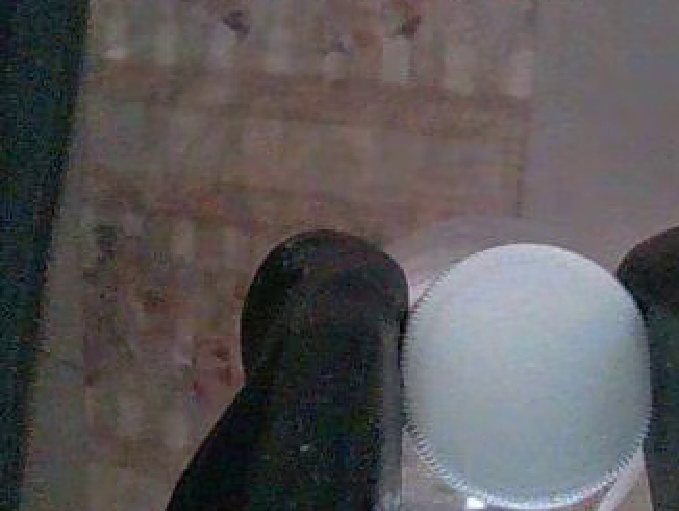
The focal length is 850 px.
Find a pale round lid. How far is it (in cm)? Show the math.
Pixel: (525, 349)
Edges: (520, 244), (532, 507)
Apparent span = sqrt((532 - 520)**2 + (507 - 244)**2) = 263 px
Actual span ~ 2.8 cm
Distance = focal length * actual span / apparent span = 850 * 2.8 / 263 = 9.0 cm
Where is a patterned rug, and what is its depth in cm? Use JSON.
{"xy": [305, 67], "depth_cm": 70.1}
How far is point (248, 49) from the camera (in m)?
0.711
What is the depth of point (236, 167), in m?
0.731
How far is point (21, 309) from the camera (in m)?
0.777
